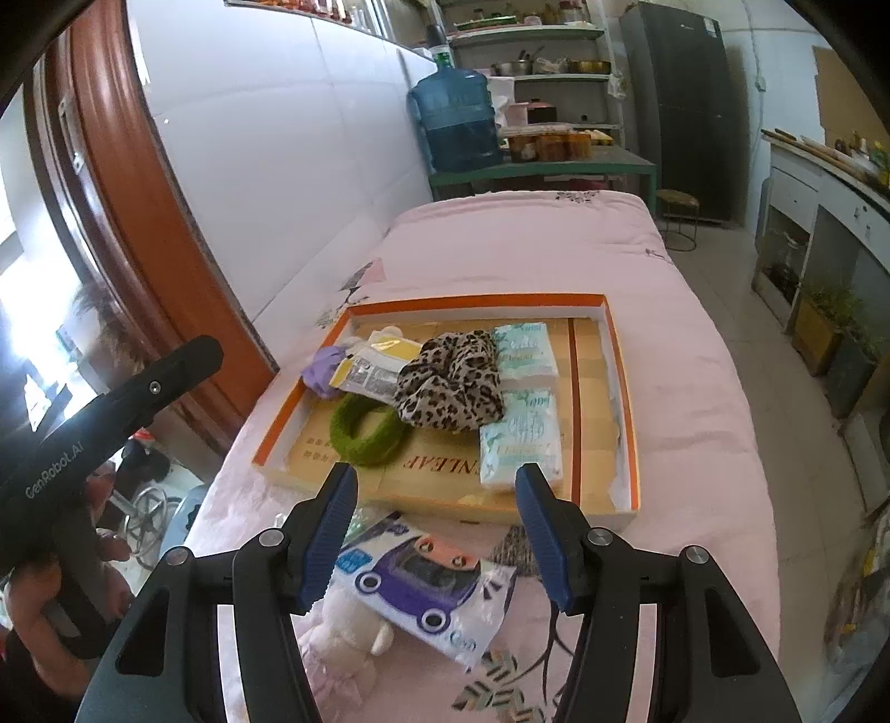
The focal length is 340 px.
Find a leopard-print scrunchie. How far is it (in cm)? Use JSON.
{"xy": [450, 384], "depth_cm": 24.3}
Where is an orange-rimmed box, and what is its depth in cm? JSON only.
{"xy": [623, 400], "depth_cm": 23.5}
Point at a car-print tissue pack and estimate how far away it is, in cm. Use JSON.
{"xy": [428, 584], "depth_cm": 16.5}
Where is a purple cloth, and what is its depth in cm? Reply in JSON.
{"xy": [322, 367], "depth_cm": 31.0}
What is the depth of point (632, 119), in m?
1.435
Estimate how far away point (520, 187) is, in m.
1.334
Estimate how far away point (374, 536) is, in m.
0.210
